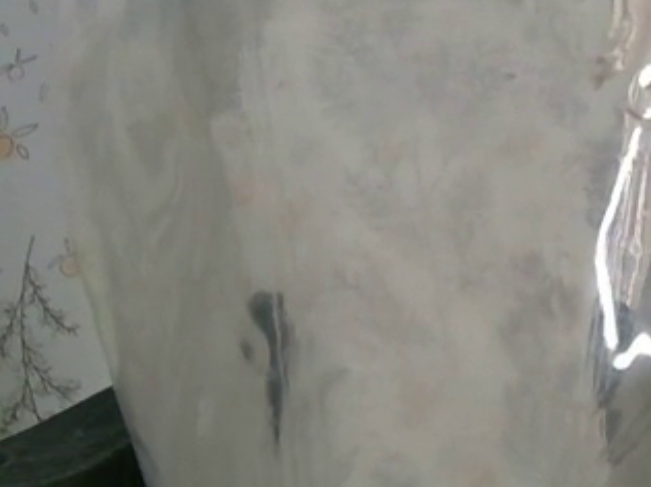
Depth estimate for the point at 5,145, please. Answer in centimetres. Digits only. 35.0
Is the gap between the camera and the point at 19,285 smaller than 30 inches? Yep
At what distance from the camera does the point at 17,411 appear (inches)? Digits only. 13.3
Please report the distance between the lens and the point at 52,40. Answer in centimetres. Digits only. 35.1
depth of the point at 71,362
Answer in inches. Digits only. 13.2
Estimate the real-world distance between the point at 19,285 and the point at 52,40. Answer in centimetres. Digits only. 10.3
